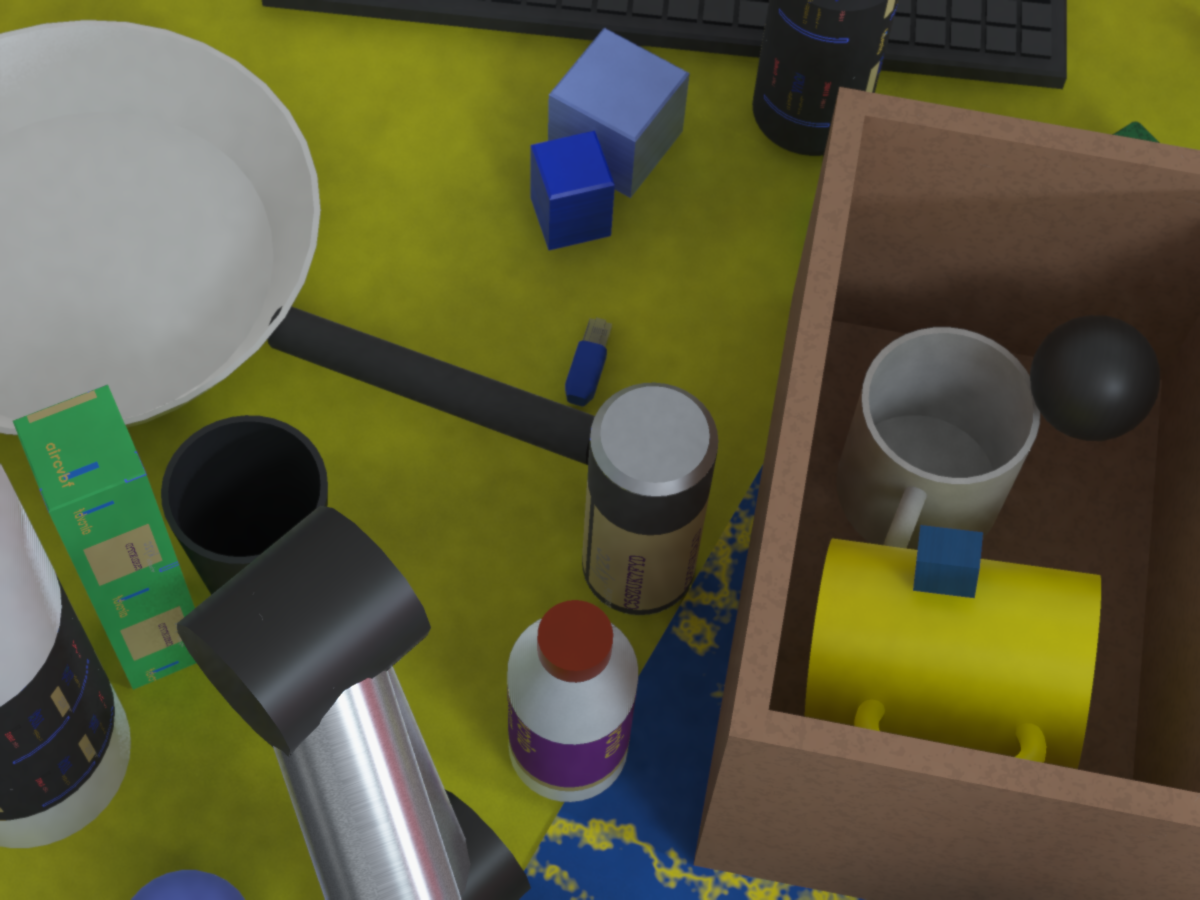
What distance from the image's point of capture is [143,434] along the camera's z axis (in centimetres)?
97.9

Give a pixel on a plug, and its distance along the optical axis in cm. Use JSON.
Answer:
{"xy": [588, 363], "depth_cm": 99.0}

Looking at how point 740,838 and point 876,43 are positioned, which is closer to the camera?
point 740,838

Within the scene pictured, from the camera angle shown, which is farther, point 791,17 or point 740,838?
point 791,17

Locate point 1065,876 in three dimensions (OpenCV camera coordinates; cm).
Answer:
(18.5, 16.9, 80.7)

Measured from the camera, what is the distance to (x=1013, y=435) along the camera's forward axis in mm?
940

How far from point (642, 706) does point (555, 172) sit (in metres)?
0.268

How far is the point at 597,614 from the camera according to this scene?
803mm

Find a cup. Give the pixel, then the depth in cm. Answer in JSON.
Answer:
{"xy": [240, 492], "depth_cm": 90.0}

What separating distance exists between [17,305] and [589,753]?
1.249 ft

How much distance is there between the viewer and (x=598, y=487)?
2.785 feet

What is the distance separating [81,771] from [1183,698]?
46.1 centimetres

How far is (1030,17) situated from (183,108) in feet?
1.488

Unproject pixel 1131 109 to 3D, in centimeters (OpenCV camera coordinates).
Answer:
(28.5, -18.3, 109.0)

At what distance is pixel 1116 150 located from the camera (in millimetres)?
866

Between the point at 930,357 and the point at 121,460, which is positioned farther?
the point at 930,357

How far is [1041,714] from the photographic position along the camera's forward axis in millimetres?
815

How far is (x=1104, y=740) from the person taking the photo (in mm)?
921

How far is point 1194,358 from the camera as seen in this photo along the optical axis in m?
0.946
